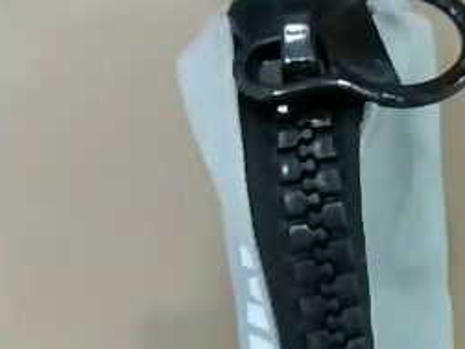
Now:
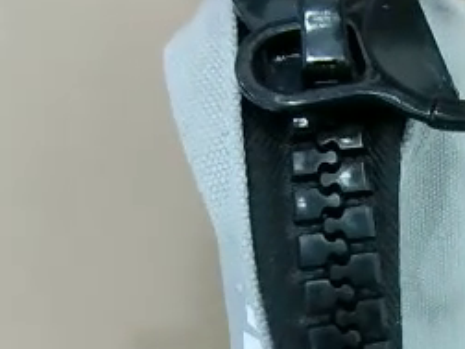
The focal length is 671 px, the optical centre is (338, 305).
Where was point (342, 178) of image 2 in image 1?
[315, 148]
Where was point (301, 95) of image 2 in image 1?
[282, 87]
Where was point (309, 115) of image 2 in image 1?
[289, 103]
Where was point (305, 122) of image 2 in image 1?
[286, 109]
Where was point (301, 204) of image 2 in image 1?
[285, 169]
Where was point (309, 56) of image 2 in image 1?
[287, 58]
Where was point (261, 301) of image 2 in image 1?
[252, 249]
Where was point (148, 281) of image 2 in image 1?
[162, 269]
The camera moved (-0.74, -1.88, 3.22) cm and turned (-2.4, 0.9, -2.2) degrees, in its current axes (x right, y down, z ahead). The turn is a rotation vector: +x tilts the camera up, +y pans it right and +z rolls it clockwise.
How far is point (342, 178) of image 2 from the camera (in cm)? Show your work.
In image 1: (315, 148)
Lens distortion: small
Without the rotation = (315, 148) rotated by (2.4, -0.9, 2.2) degrees = (311, 117)
Shift in y = 117 − 178 = -61 px
Pixels from centre = 117 − 305 = -188 px
Depth = (focal length × move down − pixels from centre × move ahead) / shift = (671 × (-1.88) − (-188) × 3.22) / (-61) = (-1261.48 − (-605.36)) / (-61) = -656.12 / (-61) = 10.8 cm
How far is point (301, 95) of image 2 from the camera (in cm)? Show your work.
In image 1: (282, 87)
Lens distortion: too large to triangulate
Depth ≈ 10.6 cm
